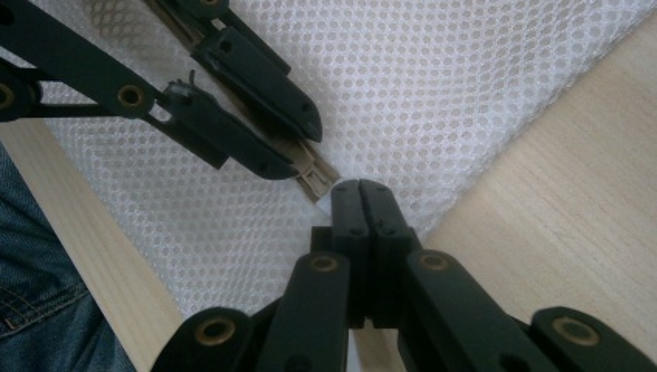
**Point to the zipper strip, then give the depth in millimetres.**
313,177, 116 mm

